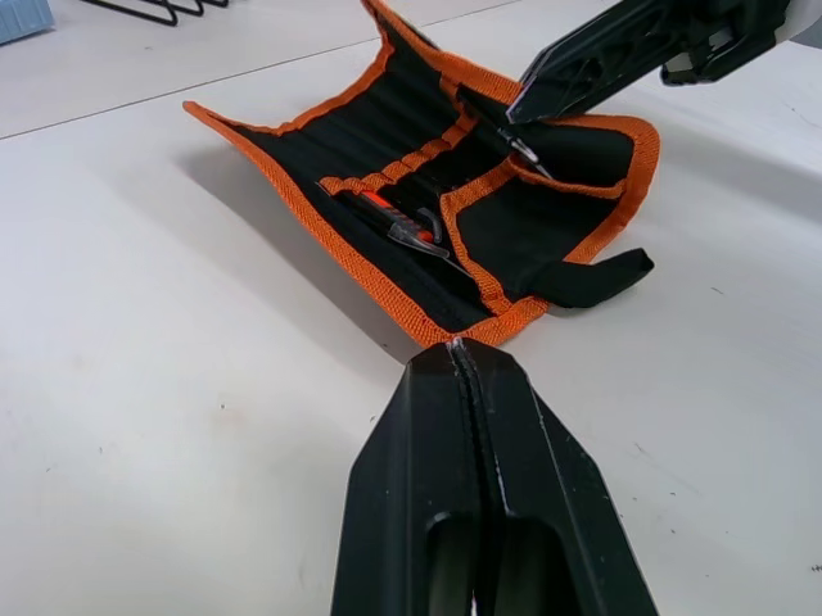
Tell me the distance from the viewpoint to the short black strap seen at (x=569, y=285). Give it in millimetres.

About 196 millimetres.

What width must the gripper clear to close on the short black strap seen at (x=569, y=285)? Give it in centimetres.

1.6 centimetres

